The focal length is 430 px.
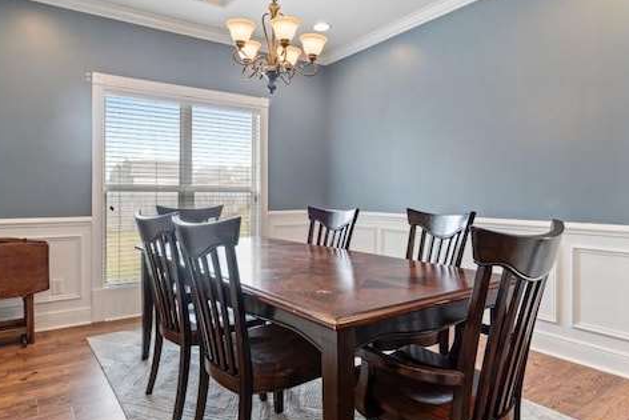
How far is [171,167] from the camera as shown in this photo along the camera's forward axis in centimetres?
385

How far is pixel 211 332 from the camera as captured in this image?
1666mm

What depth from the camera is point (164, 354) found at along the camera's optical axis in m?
2.82

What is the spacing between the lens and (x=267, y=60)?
2.43m

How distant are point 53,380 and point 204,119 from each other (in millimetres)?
2493

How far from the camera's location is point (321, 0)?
11.3ft

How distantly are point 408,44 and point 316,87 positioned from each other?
121cm

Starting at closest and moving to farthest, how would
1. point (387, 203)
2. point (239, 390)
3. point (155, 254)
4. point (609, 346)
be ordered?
point (239, 390)
point (155, 254)
point (609, 346)
point (387, 203)

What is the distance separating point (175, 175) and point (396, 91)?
221 cm

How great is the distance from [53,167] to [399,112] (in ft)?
9.89

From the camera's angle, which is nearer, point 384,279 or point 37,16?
point 384,279

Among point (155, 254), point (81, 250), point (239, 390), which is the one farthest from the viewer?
point (81, 250)

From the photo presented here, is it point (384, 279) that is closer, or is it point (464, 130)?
point (384, 279)

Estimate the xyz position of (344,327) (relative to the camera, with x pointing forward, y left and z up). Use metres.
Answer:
(1.20, -0.08, -0.32)

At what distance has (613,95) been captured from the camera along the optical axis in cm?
271

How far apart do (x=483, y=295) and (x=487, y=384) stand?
0.28m

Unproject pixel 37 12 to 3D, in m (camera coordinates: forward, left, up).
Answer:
(3.15, 2.17, 1.54)

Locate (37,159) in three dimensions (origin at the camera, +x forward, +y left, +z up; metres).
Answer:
(3.19, 2.16, 0.40)

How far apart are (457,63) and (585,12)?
920 mm

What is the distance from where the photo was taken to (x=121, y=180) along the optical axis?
11.8 ft

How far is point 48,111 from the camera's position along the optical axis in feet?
10.6

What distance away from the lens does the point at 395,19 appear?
387 centimetres
